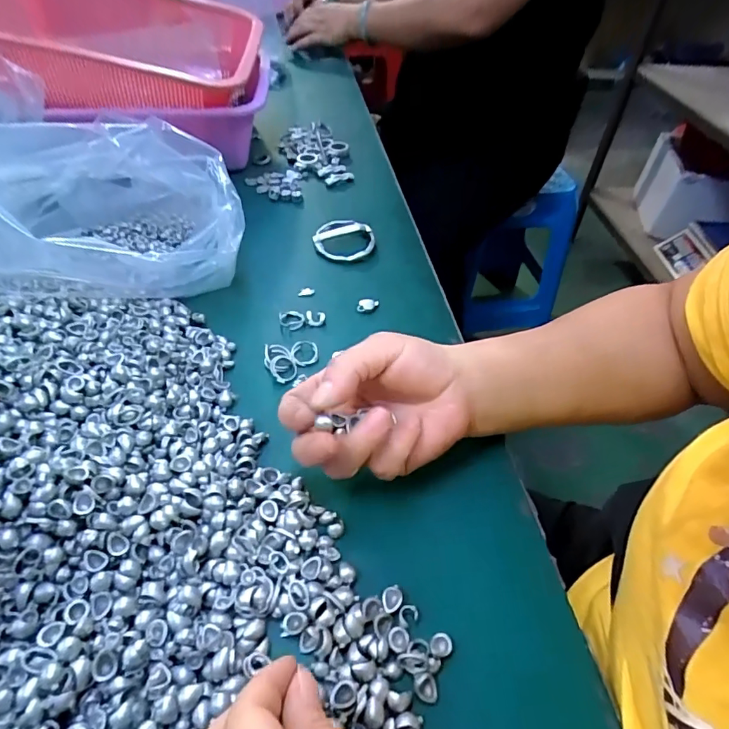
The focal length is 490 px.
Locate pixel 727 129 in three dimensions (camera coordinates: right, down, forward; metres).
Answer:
(0.829, -0.538, 1.112)

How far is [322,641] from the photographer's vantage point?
0.24 meters

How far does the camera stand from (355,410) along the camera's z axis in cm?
28.8

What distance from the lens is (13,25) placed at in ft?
2.49

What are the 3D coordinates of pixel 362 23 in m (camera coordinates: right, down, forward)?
(-0.002, -0.525, 0.749)

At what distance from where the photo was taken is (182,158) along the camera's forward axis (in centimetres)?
42.5

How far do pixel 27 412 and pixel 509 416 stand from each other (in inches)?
11.49

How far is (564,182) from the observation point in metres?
1.00

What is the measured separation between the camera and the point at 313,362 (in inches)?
14.80

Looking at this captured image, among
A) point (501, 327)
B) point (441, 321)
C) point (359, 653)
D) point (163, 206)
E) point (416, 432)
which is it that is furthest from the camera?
point (501, 327)

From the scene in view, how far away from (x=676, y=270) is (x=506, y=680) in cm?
130.8

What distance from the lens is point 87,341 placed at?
32.9 centimetres

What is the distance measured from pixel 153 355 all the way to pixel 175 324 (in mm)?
42

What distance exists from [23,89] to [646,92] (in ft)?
5.15

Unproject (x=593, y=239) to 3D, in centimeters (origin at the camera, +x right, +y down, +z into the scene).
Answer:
(68.5, -37.4, 145.6)

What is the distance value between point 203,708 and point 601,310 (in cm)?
32.6

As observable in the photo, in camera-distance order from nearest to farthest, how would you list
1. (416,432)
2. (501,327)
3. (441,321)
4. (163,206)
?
(416,432) → (441,321) → (163,206) → (501,327)

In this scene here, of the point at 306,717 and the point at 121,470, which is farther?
the point at 121,470

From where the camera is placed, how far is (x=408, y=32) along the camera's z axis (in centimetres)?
71.9

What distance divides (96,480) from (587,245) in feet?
4.96

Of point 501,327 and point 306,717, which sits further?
point 501,327

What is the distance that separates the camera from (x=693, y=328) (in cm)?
27.2

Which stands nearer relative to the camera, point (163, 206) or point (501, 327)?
point (163, 206)
